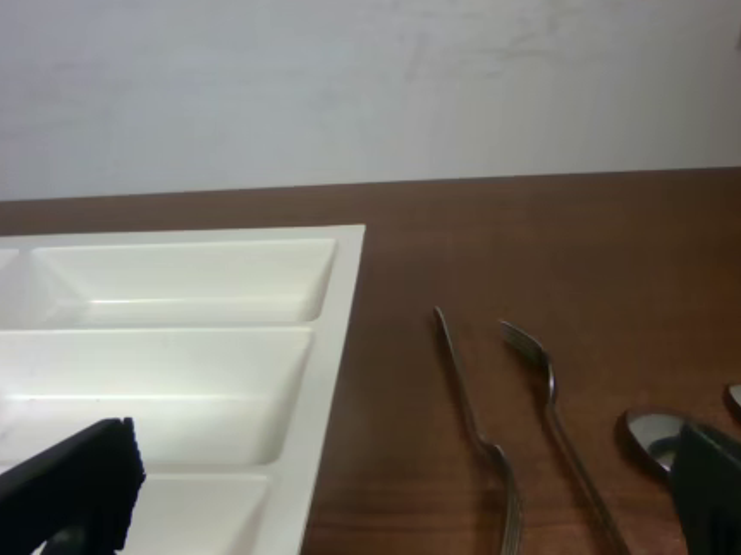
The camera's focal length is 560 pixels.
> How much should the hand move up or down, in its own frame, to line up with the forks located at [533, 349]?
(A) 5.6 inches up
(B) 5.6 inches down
(B) 5.6 inches down
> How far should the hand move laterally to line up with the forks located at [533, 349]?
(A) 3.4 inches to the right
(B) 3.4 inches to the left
(A) 3.4 inches to the right
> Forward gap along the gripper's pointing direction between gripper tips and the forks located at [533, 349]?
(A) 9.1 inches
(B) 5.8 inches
(A) 9.1 inches
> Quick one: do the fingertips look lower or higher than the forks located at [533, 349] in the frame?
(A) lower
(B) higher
(A) lower
